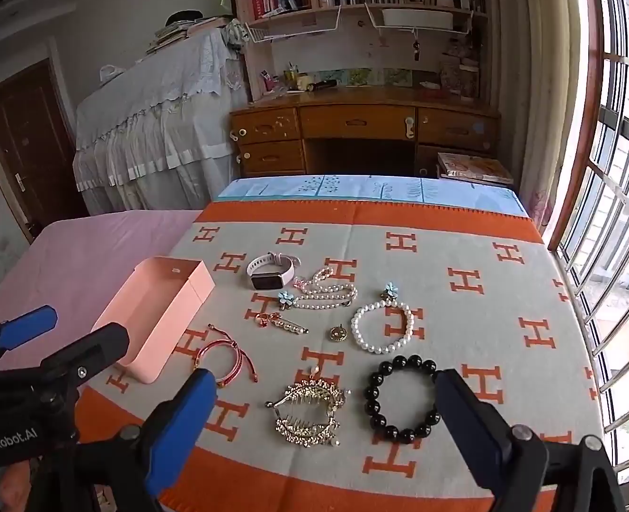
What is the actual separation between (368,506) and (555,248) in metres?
1.095

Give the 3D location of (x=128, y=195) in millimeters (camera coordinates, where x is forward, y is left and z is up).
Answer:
(1553, 1184, 422)

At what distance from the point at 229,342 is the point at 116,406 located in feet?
0.598

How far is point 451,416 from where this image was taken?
0.277 ft

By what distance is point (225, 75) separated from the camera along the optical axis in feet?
4.049

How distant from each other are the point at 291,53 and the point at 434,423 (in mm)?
1819

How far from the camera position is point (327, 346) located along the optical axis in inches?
12.02

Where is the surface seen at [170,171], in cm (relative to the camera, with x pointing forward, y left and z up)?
(140.9, 78.9, 47.9)

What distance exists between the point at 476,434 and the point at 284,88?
1.668 metres

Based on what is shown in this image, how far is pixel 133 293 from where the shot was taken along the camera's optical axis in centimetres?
39.1

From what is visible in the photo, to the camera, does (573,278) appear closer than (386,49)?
Yes

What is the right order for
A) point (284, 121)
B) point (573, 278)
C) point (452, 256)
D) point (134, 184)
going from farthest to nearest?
point (134, 184) > point (284, 121) > point (573, 278) > point (452, 256)

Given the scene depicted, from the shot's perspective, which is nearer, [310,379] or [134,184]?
[310,379]

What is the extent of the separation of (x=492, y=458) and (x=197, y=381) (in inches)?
4.07

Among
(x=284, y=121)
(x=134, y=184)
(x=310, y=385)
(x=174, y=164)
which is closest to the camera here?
(x=310, y=385)

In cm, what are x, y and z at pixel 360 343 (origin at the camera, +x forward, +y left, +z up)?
(29.6, -4.9, -9.3)

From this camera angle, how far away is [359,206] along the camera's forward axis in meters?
0.515

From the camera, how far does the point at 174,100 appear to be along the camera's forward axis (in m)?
1.230

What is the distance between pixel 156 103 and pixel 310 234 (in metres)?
1.420

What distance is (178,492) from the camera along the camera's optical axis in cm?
18.8

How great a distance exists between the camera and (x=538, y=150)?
58.5cm

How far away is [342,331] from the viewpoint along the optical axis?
0.312m

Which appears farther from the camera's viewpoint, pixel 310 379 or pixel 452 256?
pixel 452 256
